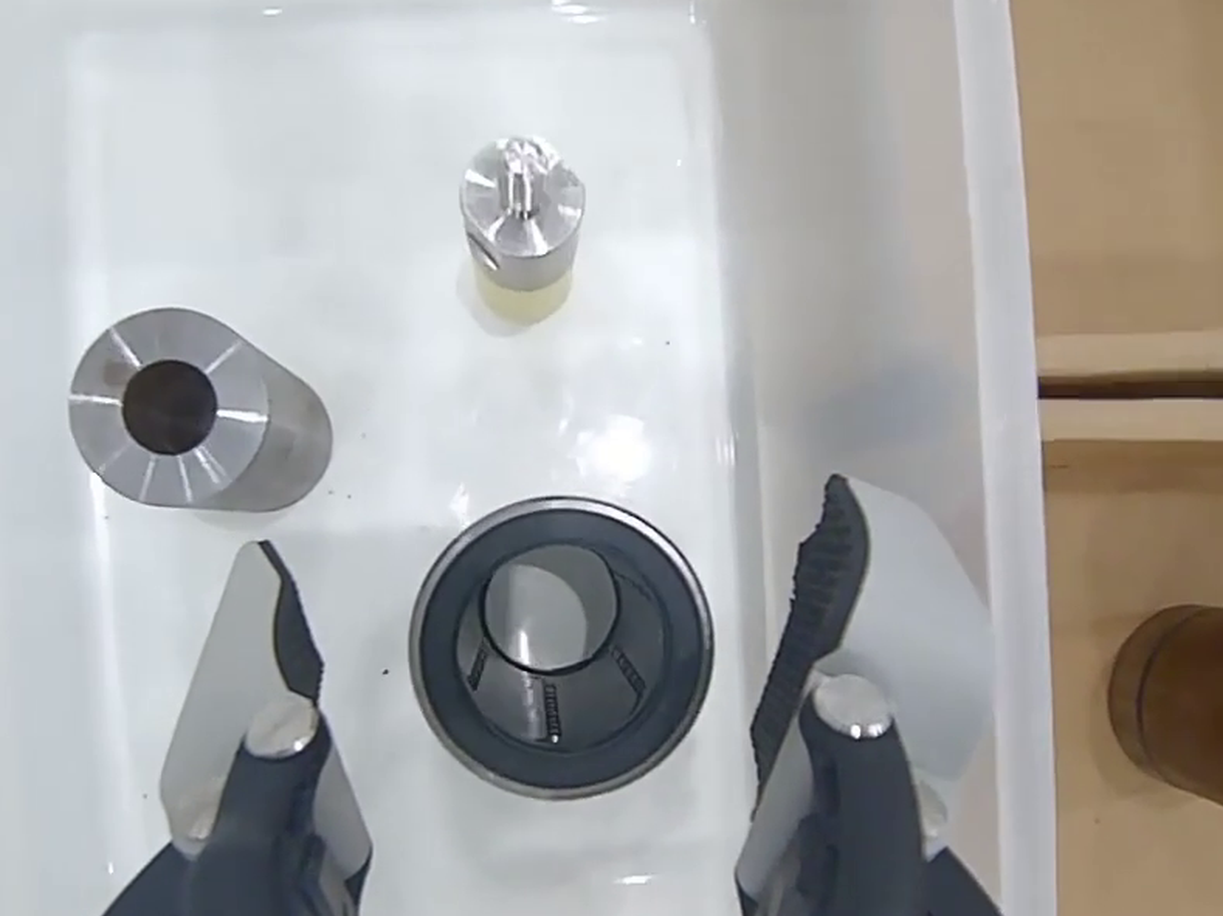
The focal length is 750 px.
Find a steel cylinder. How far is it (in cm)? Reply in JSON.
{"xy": [199, 411], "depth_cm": 14.7}
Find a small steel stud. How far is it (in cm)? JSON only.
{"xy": [526, 210], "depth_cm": 14.6}
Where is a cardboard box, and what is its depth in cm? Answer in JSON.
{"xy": [1211, 130], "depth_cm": 20.6}
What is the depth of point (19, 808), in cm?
18.5
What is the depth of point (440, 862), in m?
0.196
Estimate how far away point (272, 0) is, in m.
0.187
